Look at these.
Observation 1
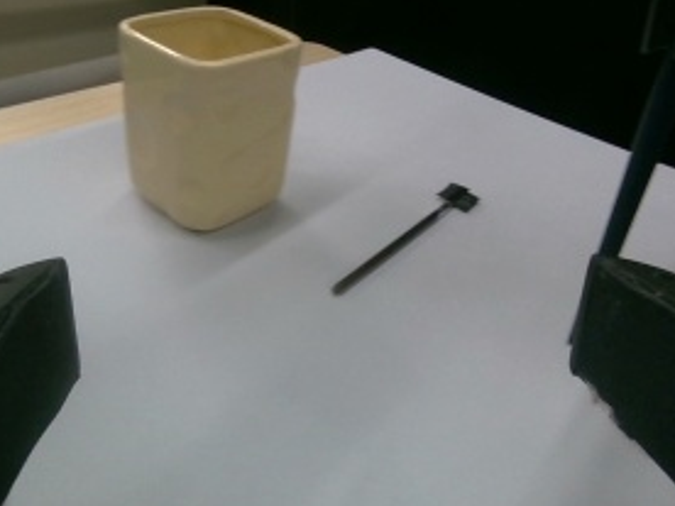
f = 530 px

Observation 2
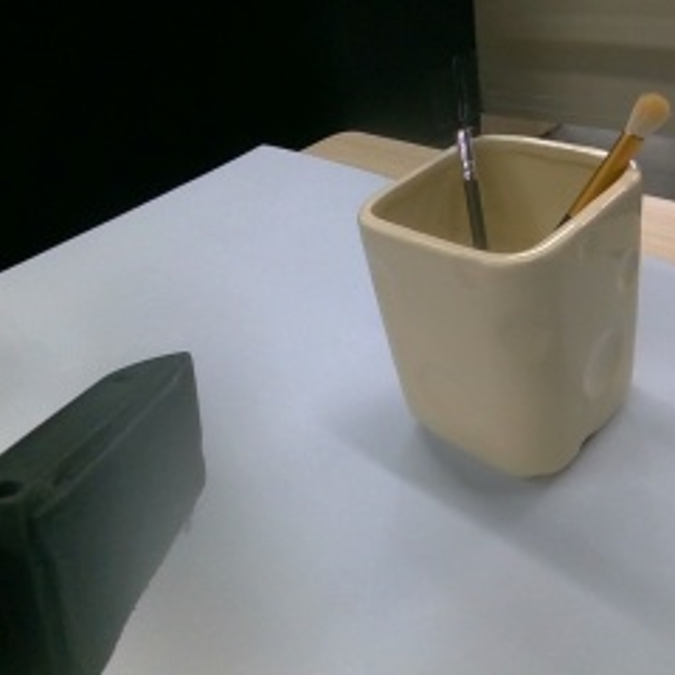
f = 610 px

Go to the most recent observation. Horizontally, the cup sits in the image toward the right.
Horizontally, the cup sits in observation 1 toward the left.
